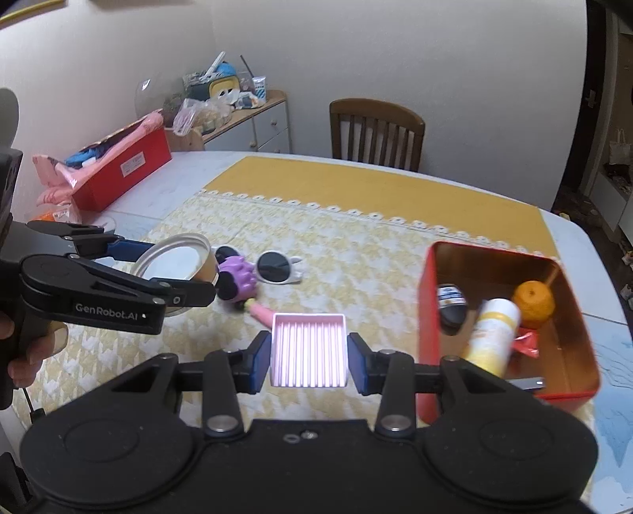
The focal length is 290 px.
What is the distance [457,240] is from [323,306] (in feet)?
0.770

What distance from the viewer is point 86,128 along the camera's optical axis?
1.991ft

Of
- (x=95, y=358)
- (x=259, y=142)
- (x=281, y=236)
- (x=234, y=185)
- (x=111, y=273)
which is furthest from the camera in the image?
(x=259, y=142)

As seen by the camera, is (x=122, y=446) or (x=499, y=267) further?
(x=499, y=267)

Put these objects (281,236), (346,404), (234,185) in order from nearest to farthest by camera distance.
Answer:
(346,404) < (281,236) < (234,185)

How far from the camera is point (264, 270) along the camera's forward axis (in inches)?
14.17

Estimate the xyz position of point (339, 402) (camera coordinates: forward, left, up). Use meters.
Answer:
(0.250, -0.027, -0.121)

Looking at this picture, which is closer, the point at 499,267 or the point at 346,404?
the point at 346,404

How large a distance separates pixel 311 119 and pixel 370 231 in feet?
3.320

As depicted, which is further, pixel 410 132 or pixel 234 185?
pixel 410 132

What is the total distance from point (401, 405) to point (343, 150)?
1.336 meters

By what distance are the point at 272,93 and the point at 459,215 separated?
1.064 meters

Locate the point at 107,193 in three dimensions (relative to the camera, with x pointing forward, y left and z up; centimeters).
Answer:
(57.7, 49.2, 18.8)

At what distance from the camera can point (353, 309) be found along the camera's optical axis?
32.8 centimetres

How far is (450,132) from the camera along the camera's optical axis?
1.028 m

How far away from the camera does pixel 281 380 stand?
0.461ft

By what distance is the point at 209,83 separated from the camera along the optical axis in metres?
0.894

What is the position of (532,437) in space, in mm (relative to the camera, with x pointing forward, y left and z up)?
(42, -48, -36)

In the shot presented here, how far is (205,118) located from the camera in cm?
78.7

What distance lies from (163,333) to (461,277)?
368 mm

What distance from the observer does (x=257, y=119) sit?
100.3 centimetres

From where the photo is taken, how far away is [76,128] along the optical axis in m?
0.578

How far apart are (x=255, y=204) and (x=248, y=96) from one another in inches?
30.36
